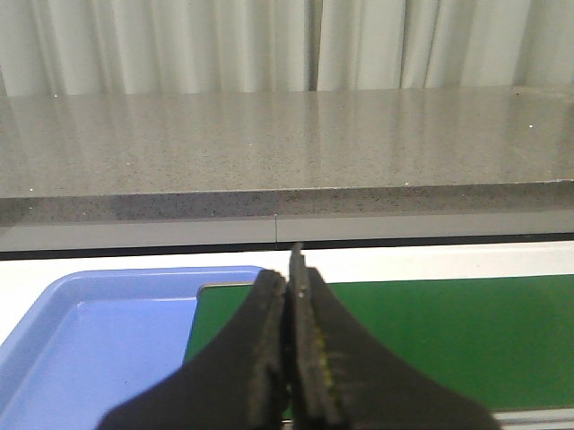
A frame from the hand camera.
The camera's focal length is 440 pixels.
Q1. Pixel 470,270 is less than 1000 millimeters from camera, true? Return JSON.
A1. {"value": true}

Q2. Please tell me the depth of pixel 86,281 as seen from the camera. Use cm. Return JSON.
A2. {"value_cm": 51.5}

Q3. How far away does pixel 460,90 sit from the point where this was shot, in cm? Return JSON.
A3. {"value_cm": 110.8}

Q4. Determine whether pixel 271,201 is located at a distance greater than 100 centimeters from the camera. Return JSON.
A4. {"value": false}

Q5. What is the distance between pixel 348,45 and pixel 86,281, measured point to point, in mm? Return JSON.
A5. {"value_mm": 898}

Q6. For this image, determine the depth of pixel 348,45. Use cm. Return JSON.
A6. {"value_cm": 115.5}

